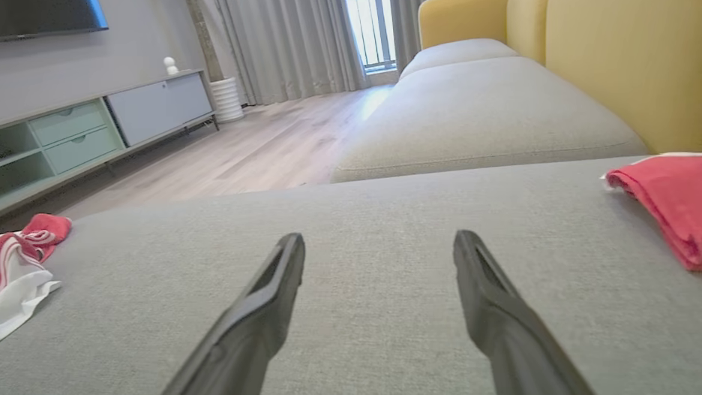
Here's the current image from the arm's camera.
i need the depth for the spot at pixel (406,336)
22.9 centimeters
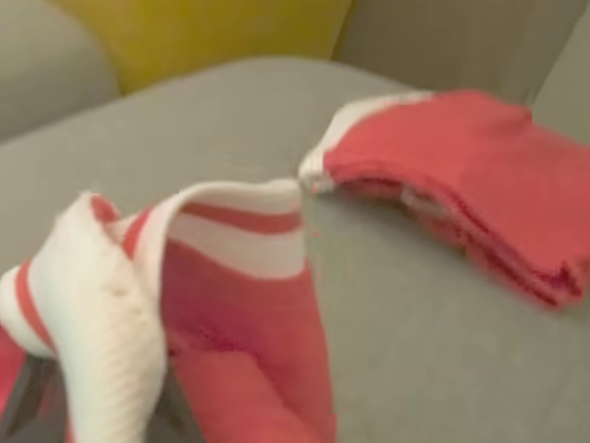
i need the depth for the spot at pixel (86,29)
62.1 centimeters
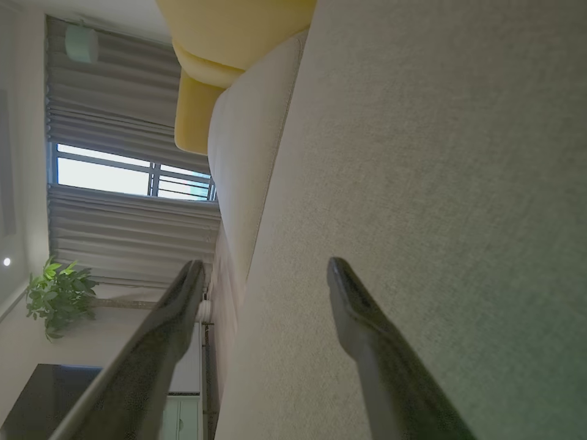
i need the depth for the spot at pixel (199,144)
273.7 centimeters
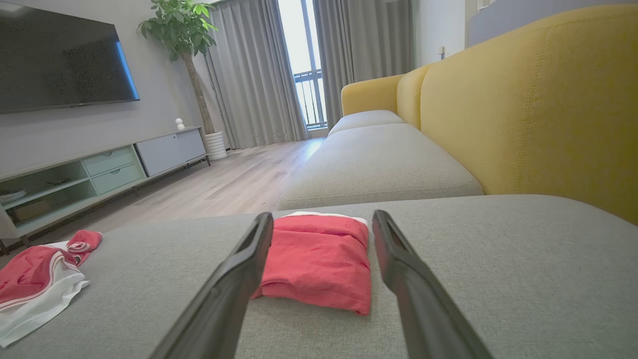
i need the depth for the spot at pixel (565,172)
48.9 centimeters
